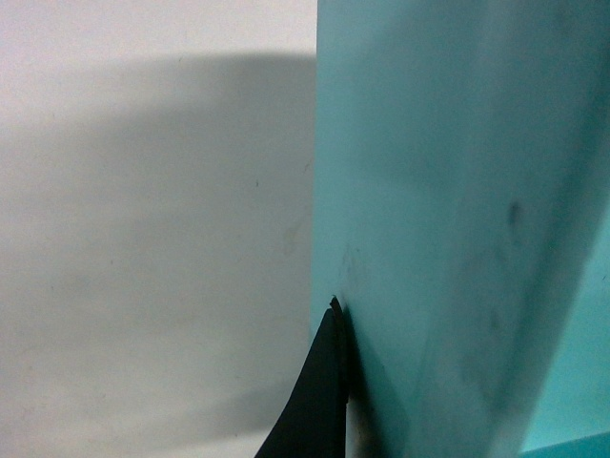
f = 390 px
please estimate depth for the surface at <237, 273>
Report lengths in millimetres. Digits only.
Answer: 231
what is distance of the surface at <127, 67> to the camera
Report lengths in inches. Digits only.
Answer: 7.8
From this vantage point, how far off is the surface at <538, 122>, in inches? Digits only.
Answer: 1.6
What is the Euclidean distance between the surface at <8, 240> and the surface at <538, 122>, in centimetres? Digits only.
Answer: 24.6
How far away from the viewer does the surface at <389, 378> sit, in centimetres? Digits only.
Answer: 7.0
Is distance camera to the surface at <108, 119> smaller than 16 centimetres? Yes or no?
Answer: No.
